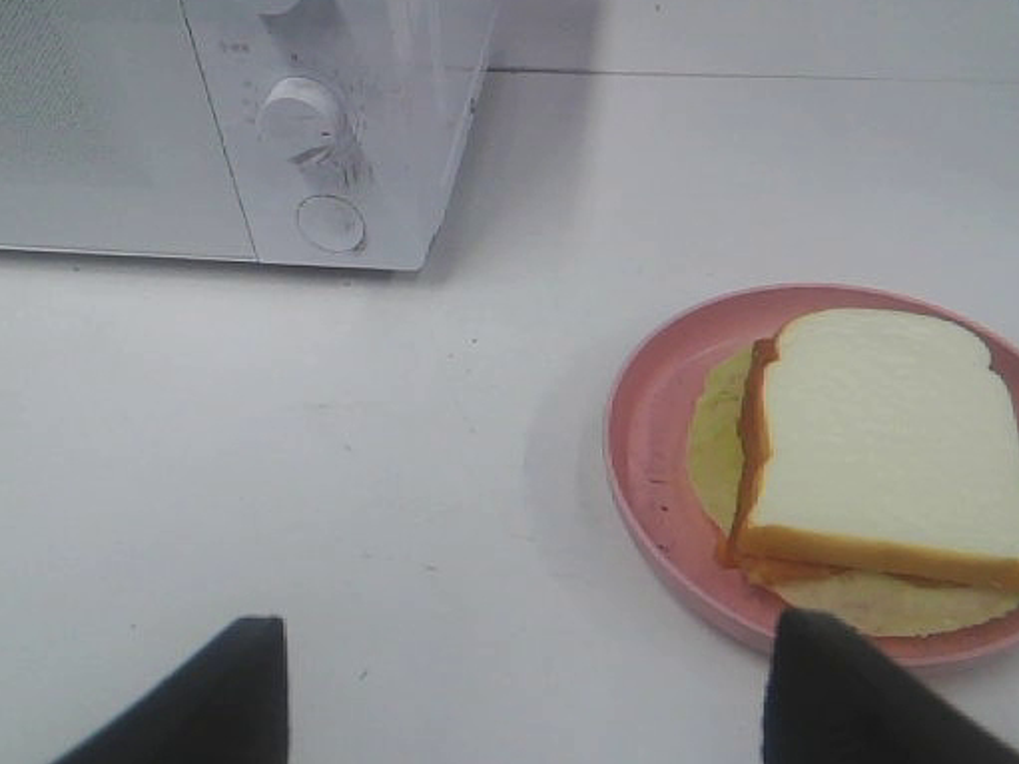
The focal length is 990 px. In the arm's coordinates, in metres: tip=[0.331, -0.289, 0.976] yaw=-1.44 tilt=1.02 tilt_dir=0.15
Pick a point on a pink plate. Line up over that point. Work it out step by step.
Pink plate: pixel (659, 483)
Going straight down, the gripper lands: below the image
Gap right in the image ≈ 0.060 m
Gap up in the image ≈ 0.205 m
Image right, in the arm's axes = (cos(yaw), sin(yaw)) = (cos(-1.44), sin(-1.44)) = (0.130, -0.991)
Image up, in the arm's axes = (-sin(yaw), cos(yaw)) = (0.991, 0.130)
Move = gap right × image right + gap up × image up = 0.060 × (0.130, -0.991) + 0.205 × (0.991, 0.130) = (0.211, -0.033) m
New position = tip + move = (0.331, -0.289) + (0.211, -0.033) = (0.542, -0.322) m
Length of the move = √(0.211² + (-0.033)²) = 0.214 m
Lined up already (within 0.02 m)? 0.214 ≥ 0.02, so no
